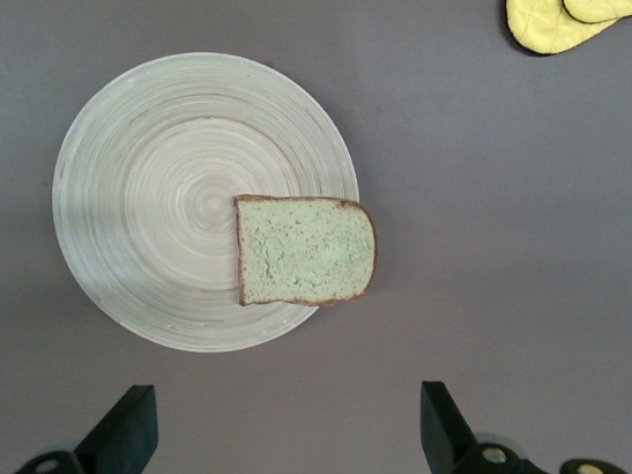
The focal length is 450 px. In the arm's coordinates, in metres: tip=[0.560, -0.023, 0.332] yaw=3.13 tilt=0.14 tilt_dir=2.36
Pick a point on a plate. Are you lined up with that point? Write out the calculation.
Plate: at (191, 131)
Going straight down, the gripper lands at: (279, 230)
Gap right in the picture ≈ -0.086 m
Gap up in the picture ≈ 0.101 m
Picture right, in the arm's axes = (cos(yaw), sin(yaw)) = (cos(3.13), sin(3.13)) = (-1.000, 0.012)
Picture up, in the arm's axes = (-sin(yaw), cos(yaw)) = (-0.012, -1.000)
Move = gap right × picture right + gap up × picture up = -0.086 × (-1.000, 0.012) + 0.101 × (-0.012, -1.000) = (0.085, -0.102) m
Target = tip + move = (0.560, -0.023) + (0.085, -0.102) = (0.645, -0.125) m
Length of the move = √(0.085² + (-0.102)²) = 0.133 m
Lined up (within 0.02 m)? 0.133 ≥ 0.02, so no
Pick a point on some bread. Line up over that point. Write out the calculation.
Bread: at (309, 246)
Going straight down, the gripper lands at: (279, 230)
Gap right in the picture ≈ 0.029 m
Gap up in the picture ≈ -0.016 m
Picture right, in the arm's axes = (cos(yaw), sin(yaw)) = (cos(3.13), sin(3.13)) = (-1.000, 0.012)
Picture up, in the arm's axes = (-sin(yaw), cos(yaw)) = (-0.012, -1.000)
Move = gap right × picture right + gap up × picture up = 0.029 × (-1.000, 0.012) + (-0.016) × (-0.012, -1.000) = (-0.029, 0.016) m
Target = tip + move = (0.560, -0.023) + (-0.029, 0.016) = (0.531, -0.007) m
Length of the move = √((-0.029)² + 0.016²) = 0.033 m
Lined up already (within 0.02 m)? 0.033 ≥ 0.02, so no
